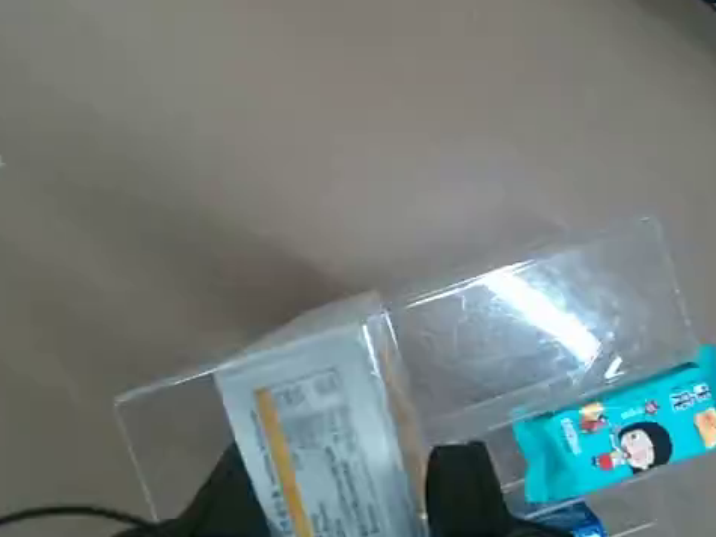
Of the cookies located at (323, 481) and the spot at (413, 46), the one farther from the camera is the spot at (413, 46).
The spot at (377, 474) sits 12.8 centimeters from the camera.
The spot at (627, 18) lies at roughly 42.6 centimeters from the camera.
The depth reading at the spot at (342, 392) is 12.8 centimeters.
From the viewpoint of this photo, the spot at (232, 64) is 44.0 centimeters away.
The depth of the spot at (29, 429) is 45.4 centimeters.
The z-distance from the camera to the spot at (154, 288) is 44.7 centimeters.
